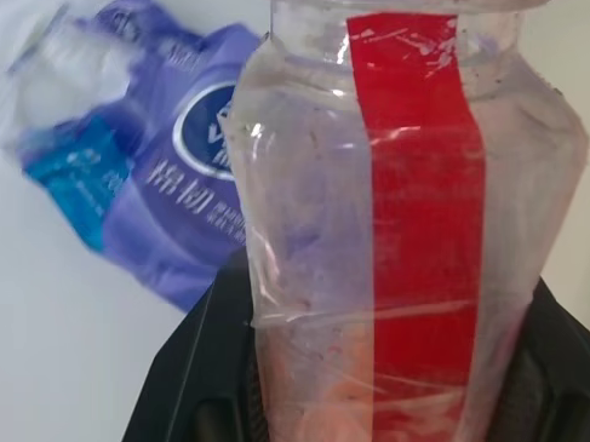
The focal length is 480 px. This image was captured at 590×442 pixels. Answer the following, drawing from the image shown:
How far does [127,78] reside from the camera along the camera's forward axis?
0.30 metres

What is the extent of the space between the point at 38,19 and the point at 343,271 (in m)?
0.31

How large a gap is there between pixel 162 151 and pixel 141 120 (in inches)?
1.20

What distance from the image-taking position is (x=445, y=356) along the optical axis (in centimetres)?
6.1

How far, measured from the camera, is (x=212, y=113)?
0.28 metres

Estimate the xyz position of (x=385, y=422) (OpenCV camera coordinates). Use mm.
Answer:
(13, 28, 67)

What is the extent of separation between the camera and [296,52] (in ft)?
0.21

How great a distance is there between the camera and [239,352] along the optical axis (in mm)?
63

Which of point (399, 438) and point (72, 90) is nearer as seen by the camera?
point (399, 438)

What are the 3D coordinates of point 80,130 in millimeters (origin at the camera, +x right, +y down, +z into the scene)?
(-127, -54, 289)

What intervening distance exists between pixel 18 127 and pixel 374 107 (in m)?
0.30

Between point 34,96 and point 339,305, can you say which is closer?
point 339,305

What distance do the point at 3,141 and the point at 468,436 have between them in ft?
1.06

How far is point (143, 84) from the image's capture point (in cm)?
29.8

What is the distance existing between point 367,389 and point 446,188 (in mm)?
29

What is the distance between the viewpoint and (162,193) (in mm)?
289

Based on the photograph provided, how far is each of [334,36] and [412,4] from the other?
0.01 meters

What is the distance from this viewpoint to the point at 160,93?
29.9 cm

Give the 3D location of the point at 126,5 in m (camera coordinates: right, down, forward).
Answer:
(-0.106, -0.136, 0.304)

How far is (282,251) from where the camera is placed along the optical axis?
0.06 meters
